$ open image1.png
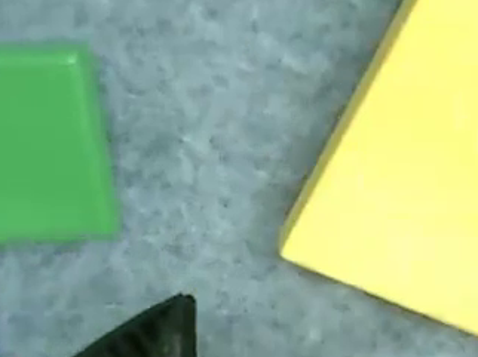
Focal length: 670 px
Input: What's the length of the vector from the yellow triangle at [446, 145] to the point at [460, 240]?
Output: 20 mm
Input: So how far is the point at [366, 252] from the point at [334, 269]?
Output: 7 mm
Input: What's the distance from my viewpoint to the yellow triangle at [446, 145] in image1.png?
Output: 118 mm
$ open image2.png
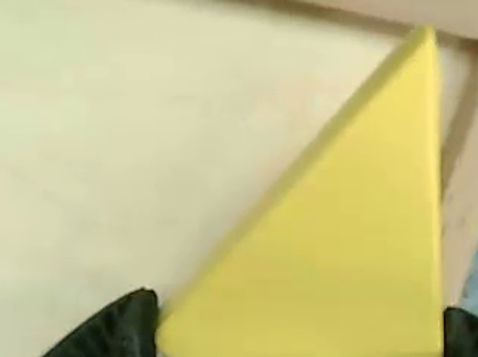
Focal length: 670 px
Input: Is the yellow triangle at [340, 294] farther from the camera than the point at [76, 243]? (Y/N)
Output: N
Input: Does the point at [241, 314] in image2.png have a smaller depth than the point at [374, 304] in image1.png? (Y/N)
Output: Y
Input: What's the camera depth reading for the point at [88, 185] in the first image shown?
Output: 121 mm
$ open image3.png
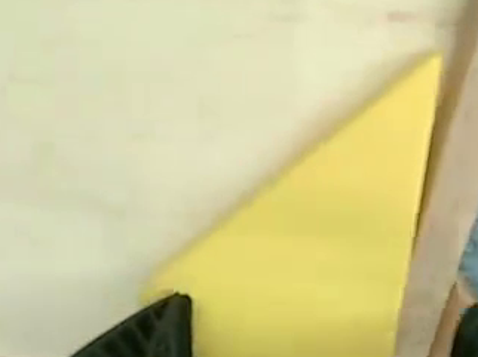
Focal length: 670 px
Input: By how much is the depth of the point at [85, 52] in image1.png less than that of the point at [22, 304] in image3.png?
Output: 20 mm
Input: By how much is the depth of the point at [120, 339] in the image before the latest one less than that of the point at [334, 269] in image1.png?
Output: 21 mm
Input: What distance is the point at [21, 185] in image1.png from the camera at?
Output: 122 mm
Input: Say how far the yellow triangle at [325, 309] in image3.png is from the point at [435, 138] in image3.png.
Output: 37 mm
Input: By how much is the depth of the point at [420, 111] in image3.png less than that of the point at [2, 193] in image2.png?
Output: 23 mm
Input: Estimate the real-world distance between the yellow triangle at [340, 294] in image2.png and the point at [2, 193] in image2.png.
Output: 69 mm
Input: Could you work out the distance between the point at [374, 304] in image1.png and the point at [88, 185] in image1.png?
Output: 64 mm
